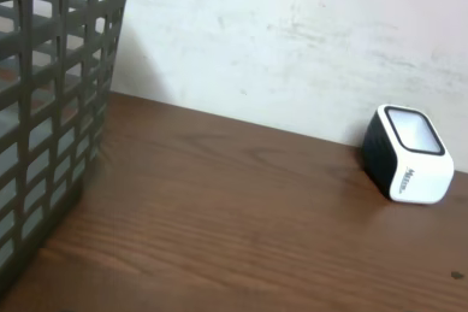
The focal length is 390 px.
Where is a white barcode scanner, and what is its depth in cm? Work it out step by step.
Pixel: (407, 159)
Edges: (362, 146), (453, 164)
Apparent span = sqrt((453 - 362)^2 + (164 - 146)^2) = 93 px
True span: about 12.0 cm
Depth = focal length * true span / apparent span = 390 * 12.0 / 93 = 50.3 cm
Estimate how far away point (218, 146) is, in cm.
52.5
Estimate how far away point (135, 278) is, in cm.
31.1
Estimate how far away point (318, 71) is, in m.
0.568
